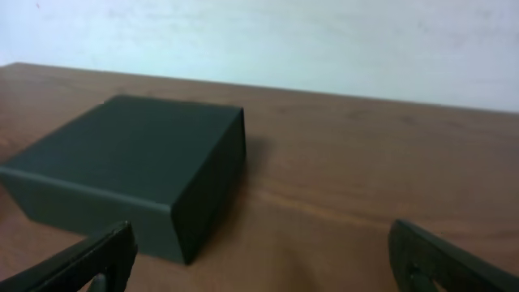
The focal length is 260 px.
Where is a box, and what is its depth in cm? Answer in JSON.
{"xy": [139, 165], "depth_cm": 25.0}
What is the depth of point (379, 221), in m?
0.29
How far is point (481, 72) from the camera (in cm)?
46.9
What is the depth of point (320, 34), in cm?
53.0
